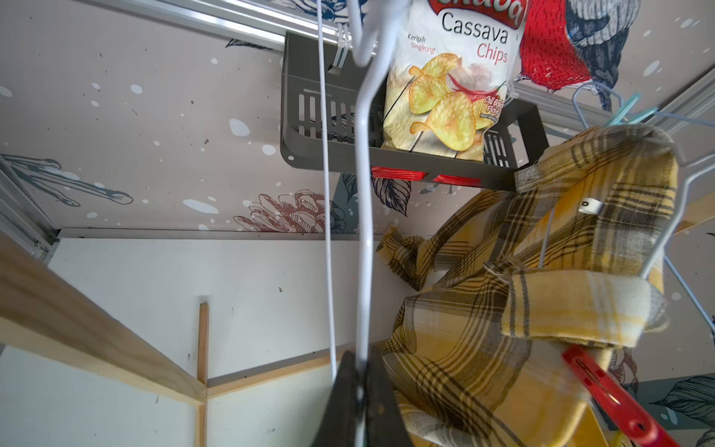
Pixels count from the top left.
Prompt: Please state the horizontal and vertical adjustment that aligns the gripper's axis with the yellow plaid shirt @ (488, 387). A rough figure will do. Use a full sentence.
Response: To line the gripper up with the yellow plaid shirt @ (488, 387) in its own frame, it should move 10 cm right and 10 cm down.

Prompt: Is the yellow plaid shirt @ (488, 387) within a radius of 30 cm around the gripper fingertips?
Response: yes

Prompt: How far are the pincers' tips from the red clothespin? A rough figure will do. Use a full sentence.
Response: The red clothespin sits 14 cm from the gripper's fingertips.

